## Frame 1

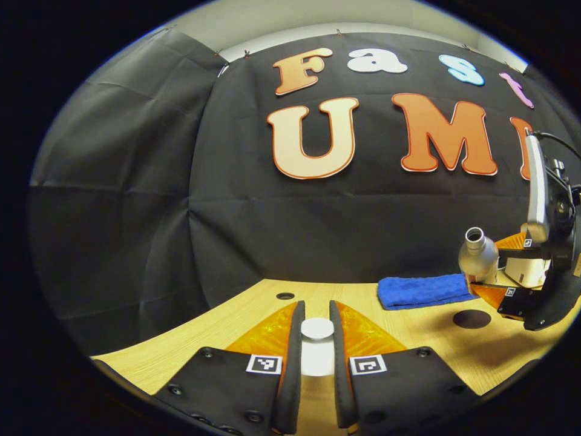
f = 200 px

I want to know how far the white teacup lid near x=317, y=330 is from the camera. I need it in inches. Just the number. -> 3.6
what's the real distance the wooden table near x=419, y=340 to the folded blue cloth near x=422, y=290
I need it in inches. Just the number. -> 8.0
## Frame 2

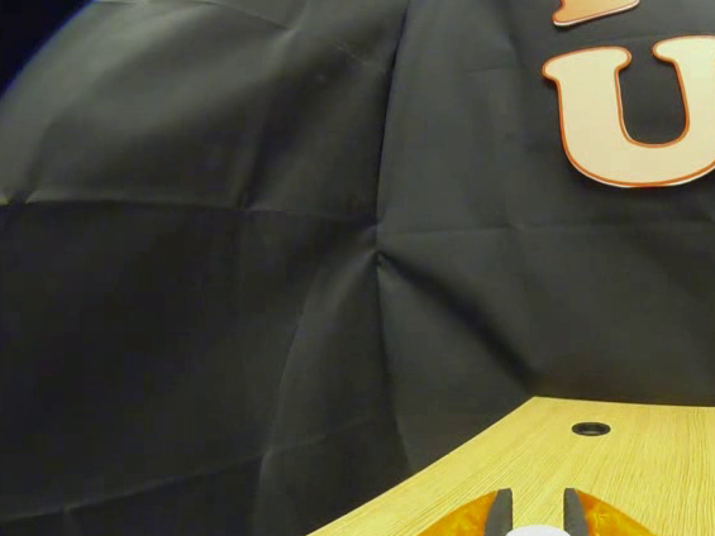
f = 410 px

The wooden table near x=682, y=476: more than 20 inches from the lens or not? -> No
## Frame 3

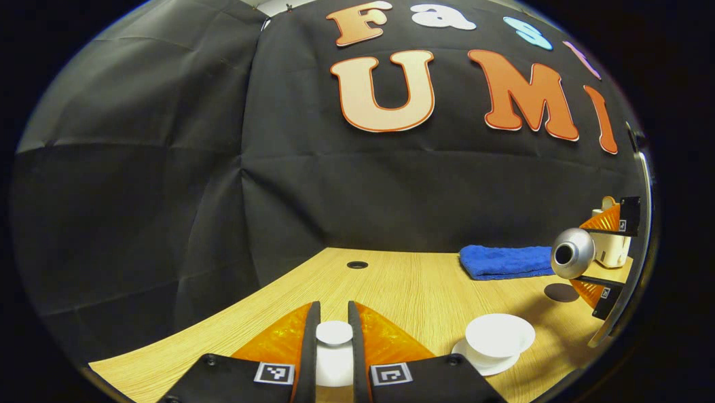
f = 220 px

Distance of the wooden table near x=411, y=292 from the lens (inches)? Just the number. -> 14.6
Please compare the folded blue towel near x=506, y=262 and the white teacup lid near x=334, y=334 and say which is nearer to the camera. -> white teacup lid
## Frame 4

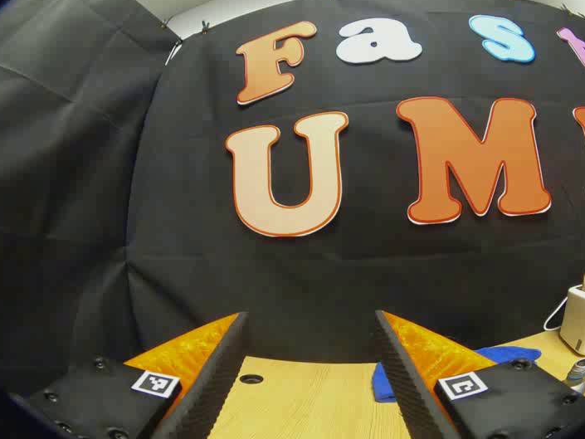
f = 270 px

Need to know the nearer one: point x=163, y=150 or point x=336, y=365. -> point x=336, y=365
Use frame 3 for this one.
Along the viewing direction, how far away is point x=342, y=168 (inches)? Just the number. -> 24.6
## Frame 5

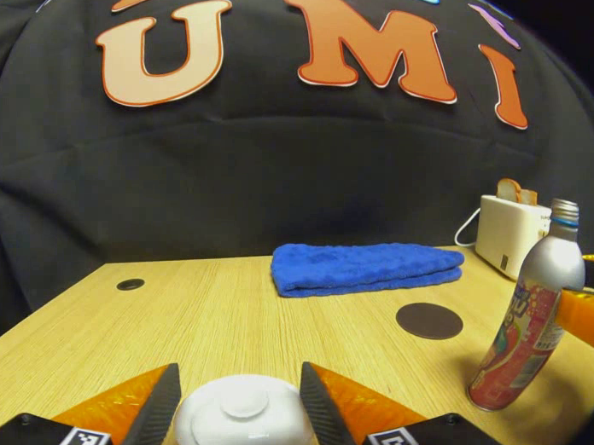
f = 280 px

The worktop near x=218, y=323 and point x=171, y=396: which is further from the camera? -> worktop near x=218, y=323
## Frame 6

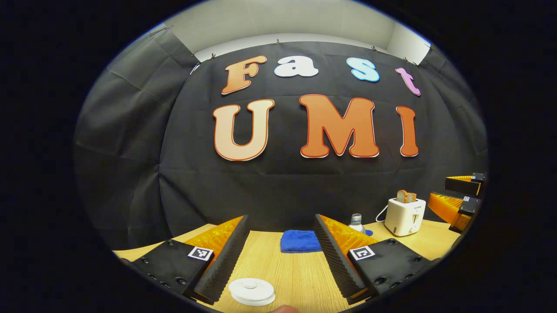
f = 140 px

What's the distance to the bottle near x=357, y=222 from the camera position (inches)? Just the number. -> 10.1
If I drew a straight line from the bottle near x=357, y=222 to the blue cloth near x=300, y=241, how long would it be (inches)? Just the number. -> 10.2
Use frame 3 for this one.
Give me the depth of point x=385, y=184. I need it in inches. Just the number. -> 23.9
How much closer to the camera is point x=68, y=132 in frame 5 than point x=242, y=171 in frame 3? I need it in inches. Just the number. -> 9.2
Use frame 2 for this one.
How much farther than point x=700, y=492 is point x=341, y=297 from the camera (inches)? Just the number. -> 18.7
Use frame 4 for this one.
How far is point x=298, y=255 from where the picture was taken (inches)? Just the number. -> 23.1
